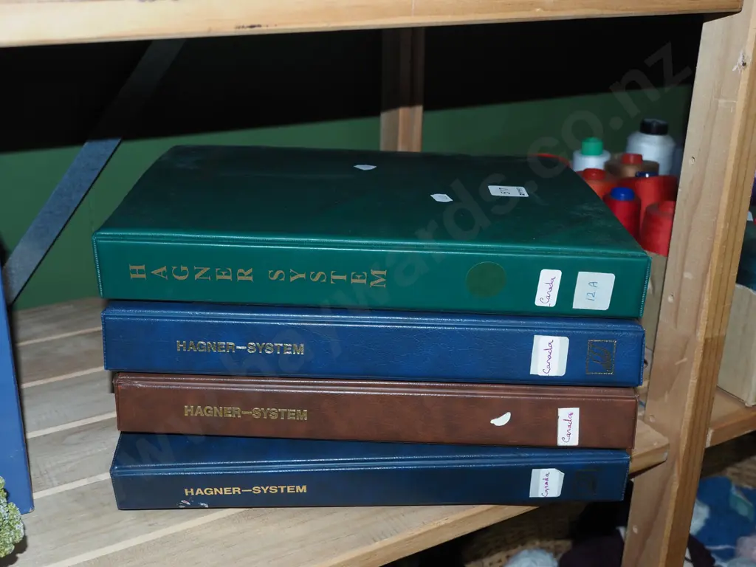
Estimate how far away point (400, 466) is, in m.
0.644
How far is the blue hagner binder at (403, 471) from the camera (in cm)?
66.2
